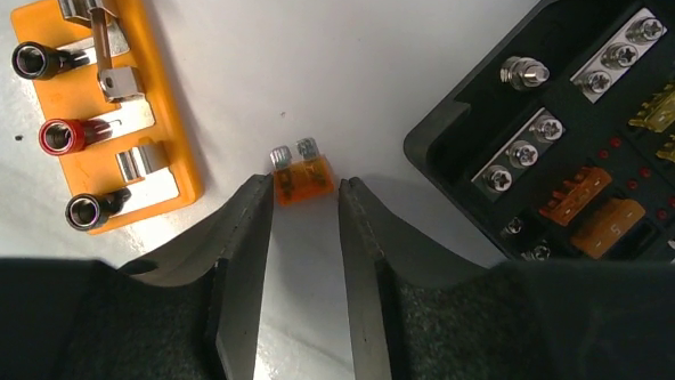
Which way should I jog the tool to line it up with the fuse seen at (615, 219), left or right?
Right
